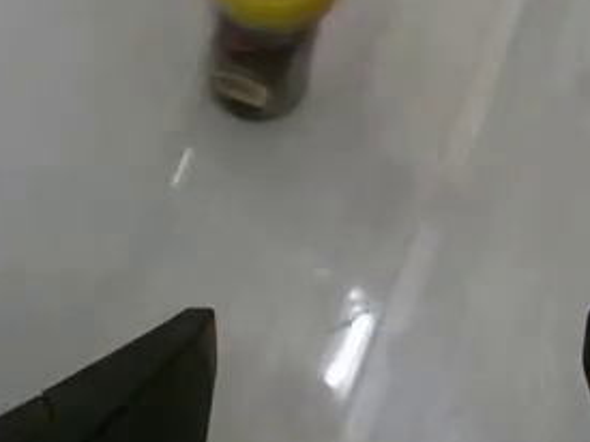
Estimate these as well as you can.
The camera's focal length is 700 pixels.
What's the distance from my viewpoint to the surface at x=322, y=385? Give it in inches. The scene depth at the surface at x=322, y=385 is 12.3 in.
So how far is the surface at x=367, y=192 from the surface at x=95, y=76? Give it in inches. The vector from the surface at x=367, y=192 to the surface at x=95, y=76 has a length of 5.4 in.
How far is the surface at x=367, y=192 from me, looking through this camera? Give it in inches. Relative to the camera, the surface at x=367, y=192 sits at a depth of 13.1 in.
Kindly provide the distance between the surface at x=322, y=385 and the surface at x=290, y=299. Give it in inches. The estimated distance from the surface at x=290, y=299 to the surface at x=322, y=385 is 1.6 in.
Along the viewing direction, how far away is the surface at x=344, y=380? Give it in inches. The camera's distance to the surface at x=344, y=380 comes out to 12.3 in.
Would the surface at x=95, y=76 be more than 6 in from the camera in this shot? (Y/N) Y
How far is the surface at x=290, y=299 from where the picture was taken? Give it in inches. From where the picture was taken, the surface at x=290, y=299 is about 12.5 in away.
